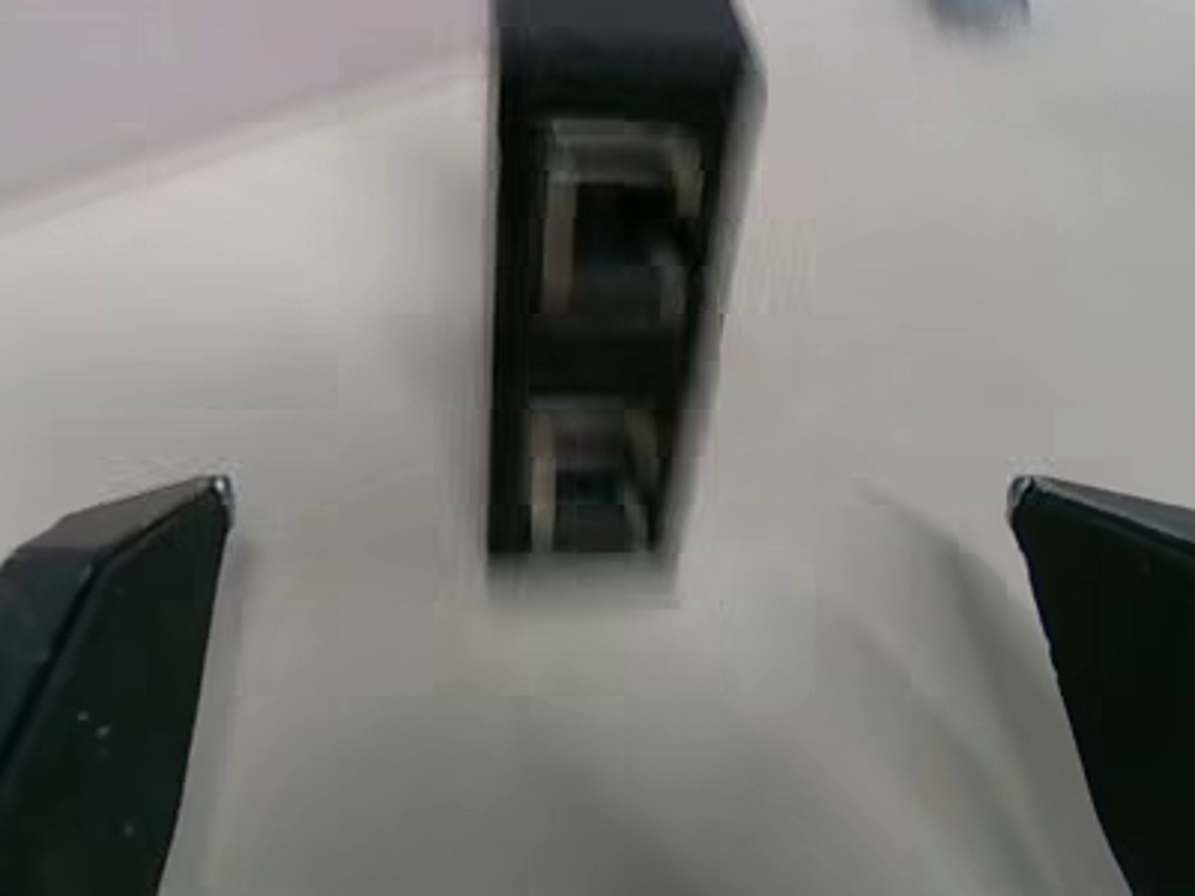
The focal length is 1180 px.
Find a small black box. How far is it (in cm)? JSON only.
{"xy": [625, 61], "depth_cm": 8.3}
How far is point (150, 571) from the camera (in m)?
0.081
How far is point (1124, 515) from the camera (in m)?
0.088
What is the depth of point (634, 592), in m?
0.113
